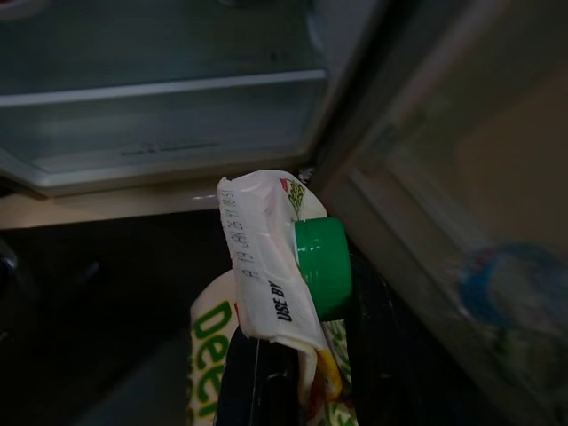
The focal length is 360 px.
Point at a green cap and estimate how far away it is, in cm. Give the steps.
Location: (322, 250)
Endpoints: (317, 218), (332, 320)
Span in pixels = sqrt((332 - 317)^2 + (320 - 218)^2) = 103 px
True span ≈ 2.5 cm
Depth = focal length * true span / span in pixels = 360 * 2.5 / 103 = 8.7 cm
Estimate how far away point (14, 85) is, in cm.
39.7
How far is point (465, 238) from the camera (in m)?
0.34
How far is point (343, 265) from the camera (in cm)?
8.2
